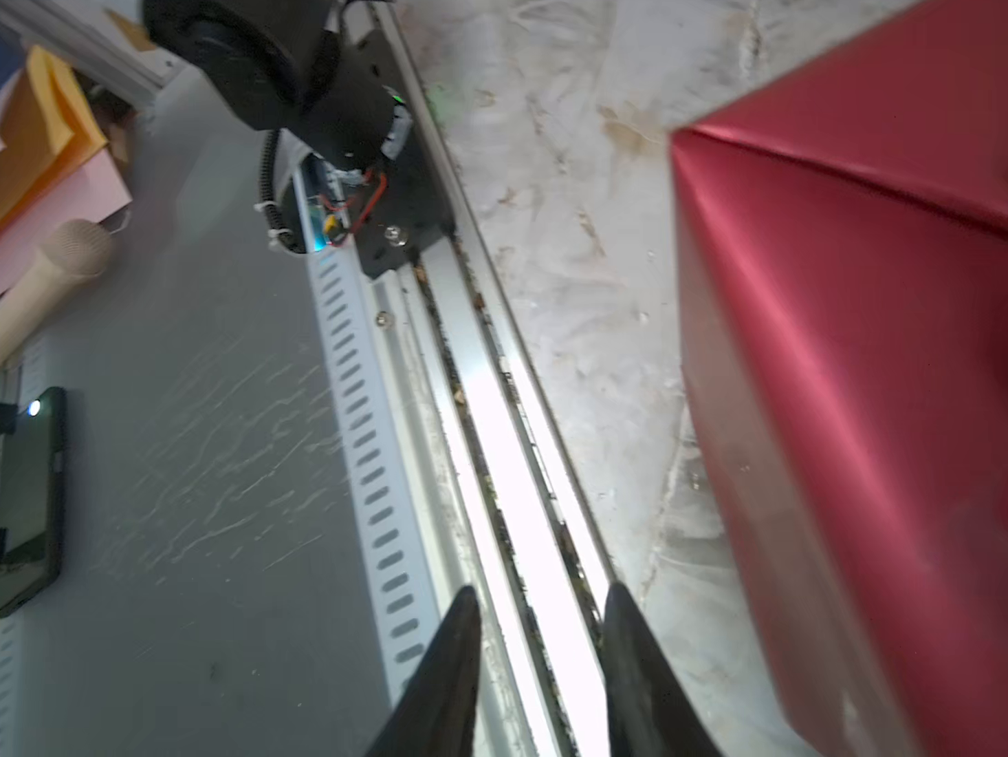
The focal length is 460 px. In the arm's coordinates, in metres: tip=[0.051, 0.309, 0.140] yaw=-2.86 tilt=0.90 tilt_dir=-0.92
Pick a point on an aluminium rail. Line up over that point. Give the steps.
Aluminium rail: at (519, 480)
Where the gripper would land: (652, 564)
Error right in the picture ~ -0.064 m
Error up in the picture ~ 0.035 m
Picture right, in the arm's axes = (cos(yaw), sin(yaw)) = (cos(-2.86), sin(-2.86)) = (-0.961, -0.278)
Picture up, in the arm's axes = (-sin(yaw), cos(yaw)) = (0.278, -0.961)
Move = error right * picture right + error up * picture up = -0.064 * (-0.961, -0.278) + 0.035 * (0.278, -0.961) = (0.071, -0.016) m
Target = tip + move = (0.051, 0.309) + (0.071, -0.016) = (0.122, 0.293) m
Distance to move = sqrt(0.071**2 + (-0.016)**2) = 0.073 m
Already lined up (within 0.02 m)? 0.073 >= 0.02, so no
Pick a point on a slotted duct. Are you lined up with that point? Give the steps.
Slotted duct: at (363, 436)
Where the gripper would land: (652, 564)
Error right in the picture ~ -0.165 m
Error up in the picture ~ 0.061 m
Picture right, in the arm's axes = (cos(yaw), sin(yaw)) = (cos(-2.86), sin(-2.86)) = (-0.961, -0.278)
Picture up, in the arm's axes = (-sin(yaw), cos(yaw)) = (0.278, -0.961)
Move = error right * picture right + error up * picture up = -0.165 * (-0.961, -0.278) + 0.061 * (0.278, -0.961) = (0.176, -0.013) m
Target = tip + move = (0.051, 0.309) + (0.176, -0.013) = (0.227, 0.296) m
Distance to move = sqrt(0.176**2 + (-0.013)**2) = 0.176 m
Lined up (within 0.02 m)? 0.176 >= 0.02, so no
